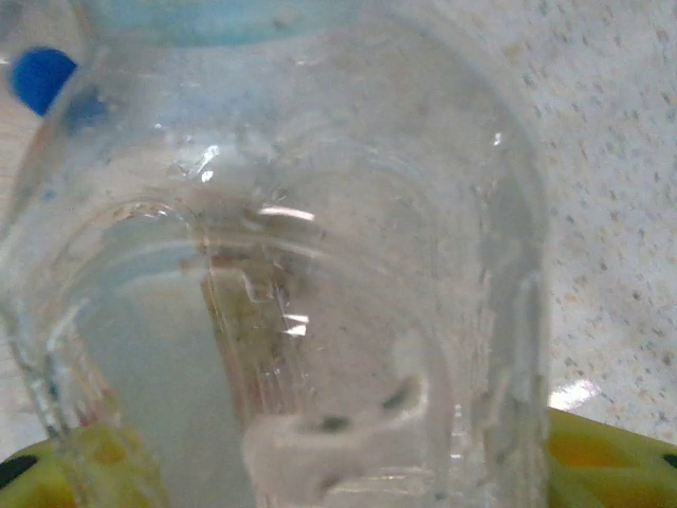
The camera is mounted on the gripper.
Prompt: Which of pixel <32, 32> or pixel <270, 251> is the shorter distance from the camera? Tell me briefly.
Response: That's pixel <270, 251>.

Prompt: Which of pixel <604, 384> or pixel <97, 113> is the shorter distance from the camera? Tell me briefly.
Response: That's pixel <604, 384>.

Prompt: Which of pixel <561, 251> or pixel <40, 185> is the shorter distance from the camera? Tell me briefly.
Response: That's pixel <561, 251>.

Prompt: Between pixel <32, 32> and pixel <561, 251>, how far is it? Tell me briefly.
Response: roughly 0.303 m

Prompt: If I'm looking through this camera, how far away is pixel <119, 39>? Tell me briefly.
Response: About 0.223 m from the camera.

